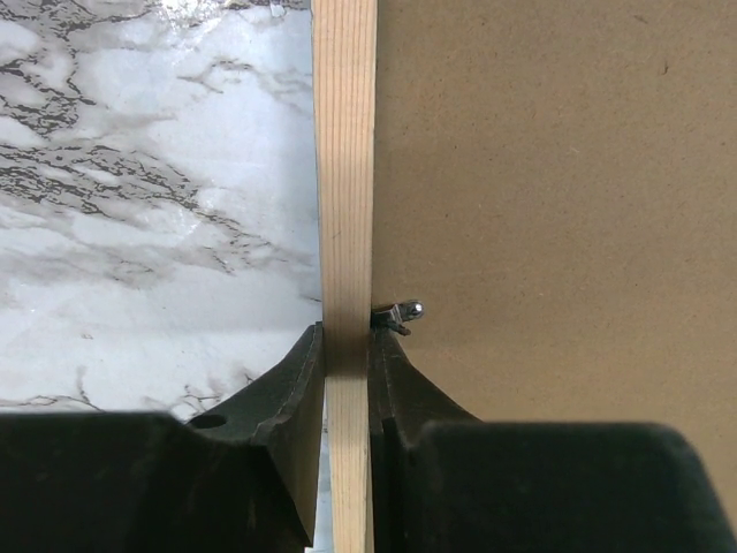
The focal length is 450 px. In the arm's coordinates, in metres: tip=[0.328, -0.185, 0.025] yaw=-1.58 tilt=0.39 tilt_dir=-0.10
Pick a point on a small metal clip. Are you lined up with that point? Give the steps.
Small metal clip: at (389, 317)
Going straight down, the gripper lands at: (352, 338)
Offset right in the image ~ 0.012 m
Offset up in the image ~ 0.006 m
Image right, in the arm's axes = (cos(yaw), sin(yaw)) = (cos(-1.58), sin(-1.58)) = (-0.009, -1.000)
Image up, in the arm's axes = (-sin(yaw), cos(yaw)) = (1.000, -0.009)
Move = offset right * image right + offset up * image up = 0.012 * (-0.009, -1.000) + 0.006 * (1.000, -0.009) = (0.006, -0.012) m
Target = tip + move = (0.328, -0.185) + (0.006, -0.012) = (0.334, -0.197) m
Distance to move = sqrt(0.006**2 + (-0.012)**2) = 0.013 m
Lined up (within 0.02 m)? 0.013 < 0.02, so yes
